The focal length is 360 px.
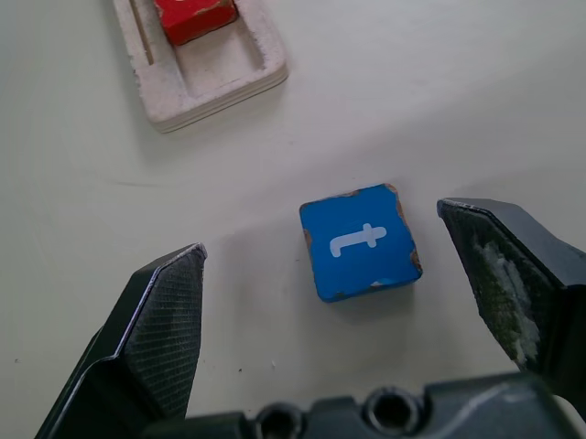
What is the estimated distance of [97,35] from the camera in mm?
164

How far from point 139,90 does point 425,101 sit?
0.353 feet

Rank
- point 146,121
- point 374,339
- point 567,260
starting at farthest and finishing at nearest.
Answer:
point 146,121 → point 374,339 → point 567,260

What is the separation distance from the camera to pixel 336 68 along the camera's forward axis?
139mm

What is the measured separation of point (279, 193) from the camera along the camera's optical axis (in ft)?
0.419

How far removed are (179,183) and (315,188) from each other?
51 mm

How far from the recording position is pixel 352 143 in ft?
0.421

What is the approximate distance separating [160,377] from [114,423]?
1.0 centimetres

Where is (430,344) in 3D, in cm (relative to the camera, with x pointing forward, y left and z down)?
(10.1, -4.1, 3.5)

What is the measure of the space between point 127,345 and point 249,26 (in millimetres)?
129

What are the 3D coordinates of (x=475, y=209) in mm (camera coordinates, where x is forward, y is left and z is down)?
(82, -43, -2)

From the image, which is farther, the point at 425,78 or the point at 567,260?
the point at 425,78

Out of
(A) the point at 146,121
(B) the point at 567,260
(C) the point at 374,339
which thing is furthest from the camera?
(A) the point at 146,121

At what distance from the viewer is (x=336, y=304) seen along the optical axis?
0.112m

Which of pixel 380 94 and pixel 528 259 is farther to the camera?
pixel 380 94

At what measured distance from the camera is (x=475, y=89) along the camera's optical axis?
12.7cm

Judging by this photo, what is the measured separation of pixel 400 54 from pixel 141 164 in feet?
0.354

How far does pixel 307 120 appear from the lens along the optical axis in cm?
13.5

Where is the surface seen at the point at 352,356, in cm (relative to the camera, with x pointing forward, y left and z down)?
(10.6, -1.9, 4.0)

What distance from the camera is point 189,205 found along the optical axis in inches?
5.19

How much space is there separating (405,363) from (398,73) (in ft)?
0.331

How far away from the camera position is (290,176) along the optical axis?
0.129 metres
